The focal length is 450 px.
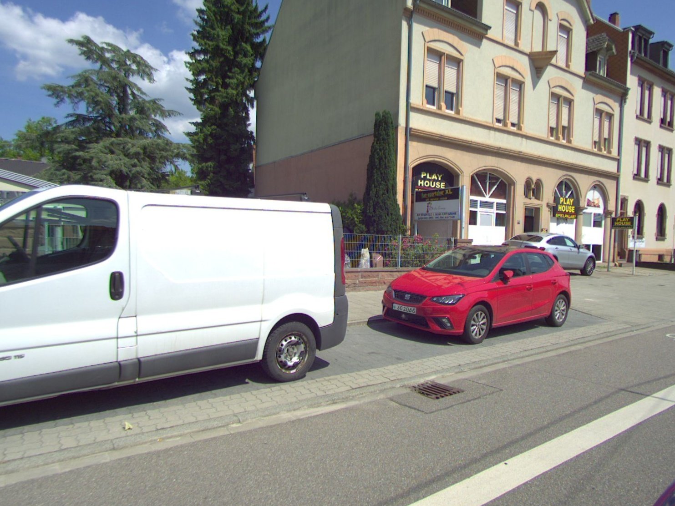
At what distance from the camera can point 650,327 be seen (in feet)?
28.6

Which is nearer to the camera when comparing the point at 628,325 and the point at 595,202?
the point at 628,325

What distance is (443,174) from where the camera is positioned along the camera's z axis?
17538 millimetres

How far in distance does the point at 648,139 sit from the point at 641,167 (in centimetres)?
173

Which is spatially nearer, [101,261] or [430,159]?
[101,261]

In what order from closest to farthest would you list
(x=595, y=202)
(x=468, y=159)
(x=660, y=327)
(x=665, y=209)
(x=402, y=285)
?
(x=402, y=285) → (x=660, y=327) → (x=468, y=159) → (x=595, y=202) → (x=665, y=209)

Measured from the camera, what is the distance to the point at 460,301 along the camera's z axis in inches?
268

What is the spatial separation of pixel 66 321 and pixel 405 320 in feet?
16.1

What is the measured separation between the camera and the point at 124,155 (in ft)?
176

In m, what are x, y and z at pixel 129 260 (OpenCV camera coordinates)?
(-1.79, 0.06, 3.85)

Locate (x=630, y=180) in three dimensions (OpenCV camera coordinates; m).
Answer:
(16.31, -3.86, 25.46)

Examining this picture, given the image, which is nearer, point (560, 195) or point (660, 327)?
point (660, 327)

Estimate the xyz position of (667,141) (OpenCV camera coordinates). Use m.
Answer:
(20.15, -6.53, 27.95)

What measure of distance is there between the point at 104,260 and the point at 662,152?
33276 millimetres

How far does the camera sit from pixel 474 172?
59.4 ft

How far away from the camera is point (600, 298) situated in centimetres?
1192

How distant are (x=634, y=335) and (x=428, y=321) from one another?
394 centimetres

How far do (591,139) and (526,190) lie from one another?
5.93 meters

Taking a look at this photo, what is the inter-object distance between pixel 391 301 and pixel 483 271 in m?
1.56

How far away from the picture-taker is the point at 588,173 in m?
22.9

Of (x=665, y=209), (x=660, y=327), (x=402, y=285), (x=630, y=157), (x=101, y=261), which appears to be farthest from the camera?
(x=665, y=209)

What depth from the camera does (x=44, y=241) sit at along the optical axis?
3.50m

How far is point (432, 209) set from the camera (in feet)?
49.4
